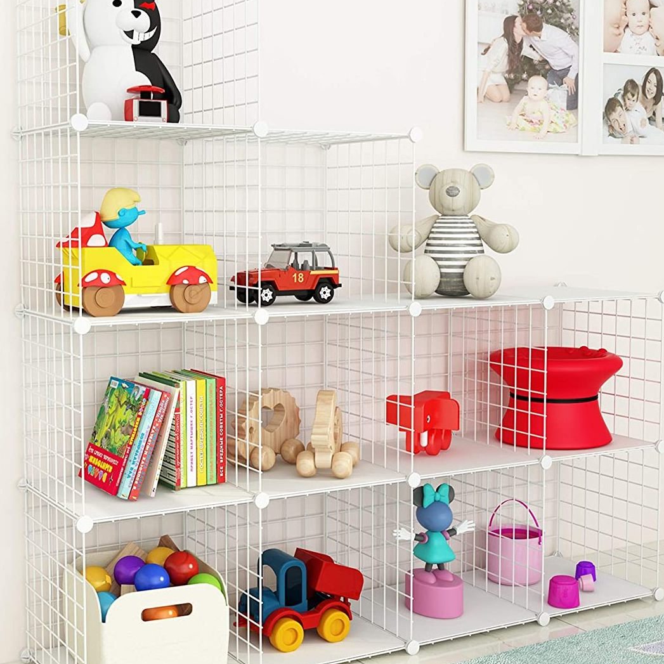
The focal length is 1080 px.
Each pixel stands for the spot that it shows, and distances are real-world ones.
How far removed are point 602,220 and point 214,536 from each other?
1.53m

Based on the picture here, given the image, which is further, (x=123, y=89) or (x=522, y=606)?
(x=522, y=606)

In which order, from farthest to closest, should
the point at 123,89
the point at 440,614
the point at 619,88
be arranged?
the point at 619,88 → the point at 440,614 → the point at 123,89

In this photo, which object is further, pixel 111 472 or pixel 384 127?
pixel 384 127

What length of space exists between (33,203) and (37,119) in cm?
19

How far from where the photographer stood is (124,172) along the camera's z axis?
100 inches

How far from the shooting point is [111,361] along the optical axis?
8.51 feet

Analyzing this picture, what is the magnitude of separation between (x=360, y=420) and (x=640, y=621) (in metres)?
0.88

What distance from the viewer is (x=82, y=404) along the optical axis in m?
2.07

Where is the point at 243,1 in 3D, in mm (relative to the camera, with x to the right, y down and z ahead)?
(-206, -773, 2509)

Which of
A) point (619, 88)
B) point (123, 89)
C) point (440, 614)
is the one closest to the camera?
point (123, 89)

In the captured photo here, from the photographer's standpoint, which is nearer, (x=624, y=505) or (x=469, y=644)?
(x=469, y=644)

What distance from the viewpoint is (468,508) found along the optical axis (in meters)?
3.14

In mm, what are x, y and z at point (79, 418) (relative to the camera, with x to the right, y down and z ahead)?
(-584, 201, 2506)

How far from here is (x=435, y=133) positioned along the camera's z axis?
2.97 m

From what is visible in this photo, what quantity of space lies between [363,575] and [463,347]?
0.69 m

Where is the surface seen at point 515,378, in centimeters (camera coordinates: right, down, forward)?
(49, 12, 289)

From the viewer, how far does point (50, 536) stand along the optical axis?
2.53 meters

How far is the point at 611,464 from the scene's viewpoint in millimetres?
3413

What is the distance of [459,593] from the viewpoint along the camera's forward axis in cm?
277

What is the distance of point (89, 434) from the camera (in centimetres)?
258

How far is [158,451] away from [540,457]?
1.04 meters

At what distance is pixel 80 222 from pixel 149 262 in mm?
193
